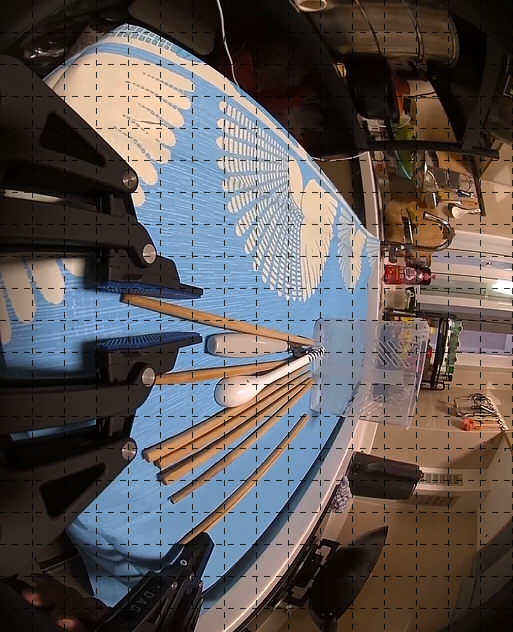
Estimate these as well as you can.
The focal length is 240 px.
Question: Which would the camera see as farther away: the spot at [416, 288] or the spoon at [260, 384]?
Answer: spot at [416, 288]

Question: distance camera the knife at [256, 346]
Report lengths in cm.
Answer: 17.8

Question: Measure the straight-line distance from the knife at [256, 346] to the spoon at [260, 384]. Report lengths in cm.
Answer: 3.0

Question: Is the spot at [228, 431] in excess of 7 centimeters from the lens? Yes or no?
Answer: yes

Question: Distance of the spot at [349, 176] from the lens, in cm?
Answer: 67.9

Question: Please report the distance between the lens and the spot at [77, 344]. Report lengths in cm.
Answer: 7.7

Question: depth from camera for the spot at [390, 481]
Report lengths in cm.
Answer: 51.2

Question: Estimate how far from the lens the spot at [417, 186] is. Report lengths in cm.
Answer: 85.8

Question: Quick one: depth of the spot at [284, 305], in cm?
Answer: 23.4

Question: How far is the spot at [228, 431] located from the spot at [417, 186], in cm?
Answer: 127.4

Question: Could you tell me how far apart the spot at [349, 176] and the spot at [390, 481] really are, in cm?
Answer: 97.1

